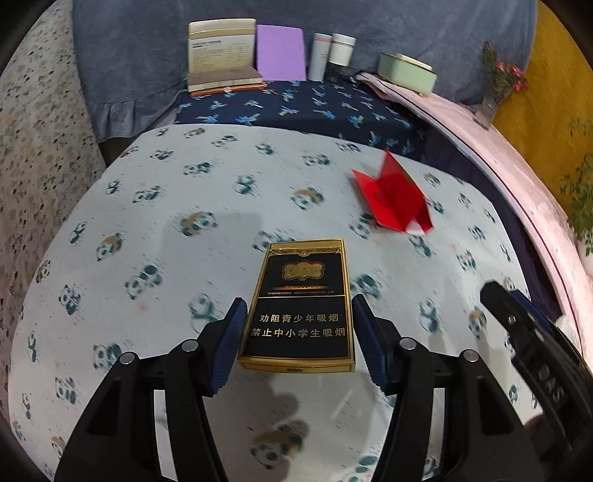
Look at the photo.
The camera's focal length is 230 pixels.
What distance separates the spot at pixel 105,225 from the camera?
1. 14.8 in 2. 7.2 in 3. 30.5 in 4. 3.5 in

2

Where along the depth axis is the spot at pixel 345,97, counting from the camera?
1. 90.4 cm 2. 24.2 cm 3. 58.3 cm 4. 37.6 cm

3

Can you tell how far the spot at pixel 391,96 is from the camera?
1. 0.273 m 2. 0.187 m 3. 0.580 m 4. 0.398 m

3

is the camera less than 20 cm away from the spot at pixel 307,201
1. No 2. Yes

1

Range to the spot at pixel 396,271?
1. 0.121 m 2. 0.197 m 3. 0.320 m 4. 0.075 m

2

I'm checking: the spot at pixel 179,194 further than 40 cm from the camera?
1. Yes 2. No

2

